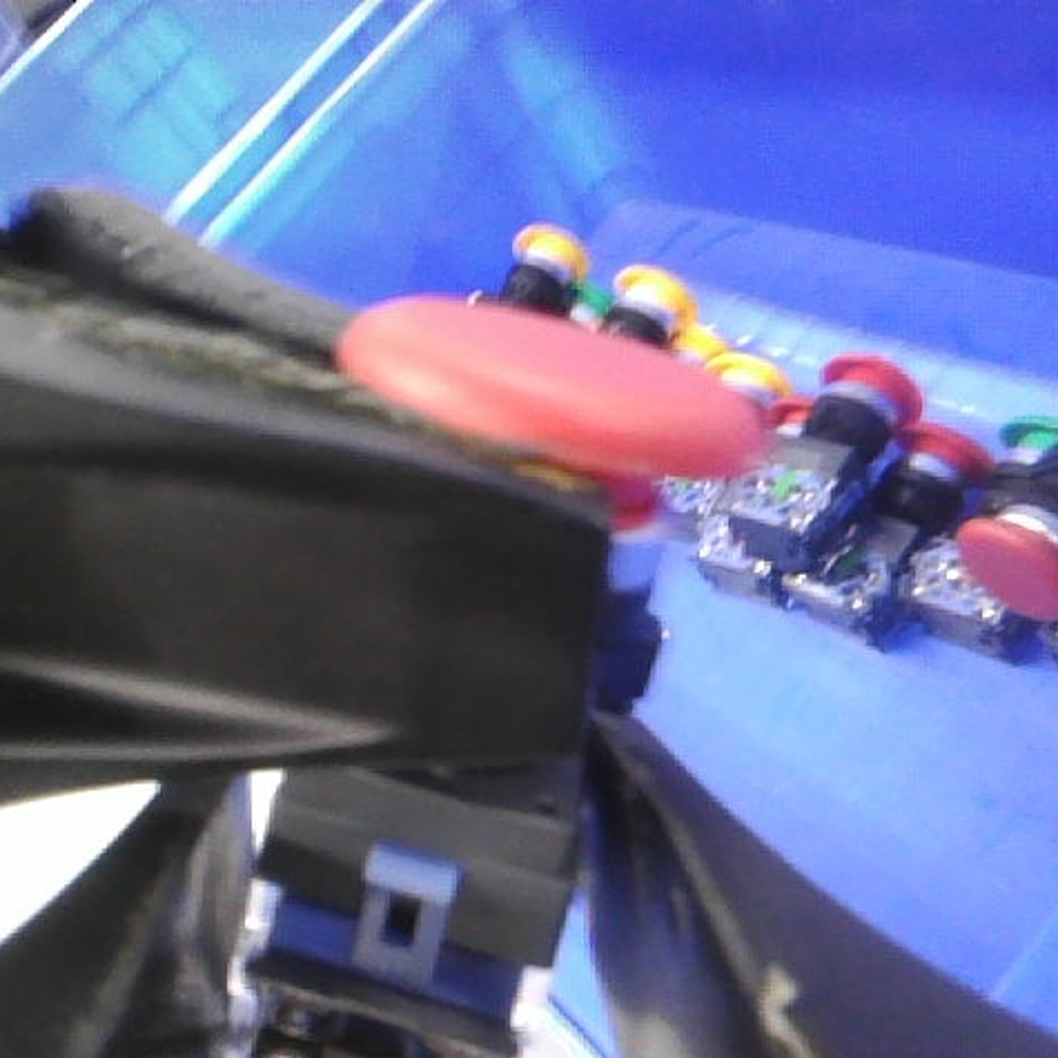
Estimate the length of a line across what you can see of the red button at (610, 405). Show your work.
Actual span ≈ 3.6 cm
Edges: (346, 331), (760, 447)
Span in the image = √((760 − 346)² + (447 − 331)²) = 430 px
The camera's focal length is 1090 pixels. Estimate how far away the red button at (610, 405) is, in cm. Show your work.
Depth = focal length × actual span / span in the image = 1090 × 3.6 / 430 = 9.1 cm
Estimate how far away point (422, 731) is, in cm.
8.7
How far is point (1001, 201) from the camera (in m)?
0.421
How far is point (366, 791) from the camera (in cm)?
9.8
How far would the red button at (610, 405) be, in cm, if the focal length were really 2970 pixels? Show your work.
Depth = focal length × actual span / span in the image = 2970 × 3.6 / 430 = 24.9 cm
